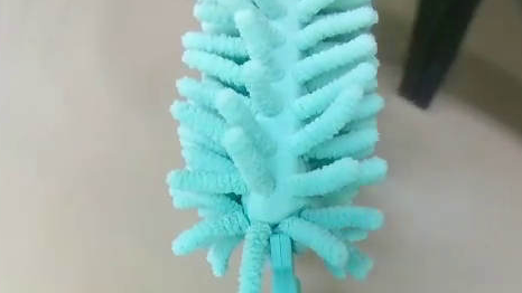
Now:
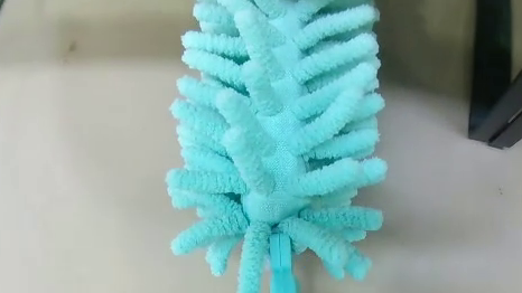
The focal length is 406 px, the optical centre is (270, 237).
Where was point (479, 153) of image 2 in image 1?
[401, 108]
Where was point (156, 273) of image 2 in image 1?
[136, 138]
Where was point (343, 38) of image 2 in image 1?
moved
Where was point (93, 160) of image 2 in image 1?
[117, 48]
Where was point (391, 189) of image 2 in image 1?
hidden
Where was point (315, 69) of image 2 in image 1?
moved
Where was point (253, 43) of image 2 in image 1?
moved
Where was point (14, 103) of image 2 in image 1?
out of view
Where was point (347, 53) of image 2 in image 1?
moved
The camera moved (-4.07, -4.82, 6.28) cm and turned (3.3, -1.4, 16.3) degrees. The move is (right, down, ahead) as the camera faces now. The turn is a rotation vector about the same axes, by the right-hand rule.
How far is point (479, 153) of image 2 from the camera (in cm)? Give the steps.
Match in image 1: (401, 108)
Lens distortion: too large to triangulate
Depth by eye ≈ 18.5 cm
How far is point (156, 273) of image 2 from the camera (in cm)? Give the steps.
Match in image 1: (136, 138)
Lens distortion: too large to triangulate
Depth by eye ≈ 22.6 cm
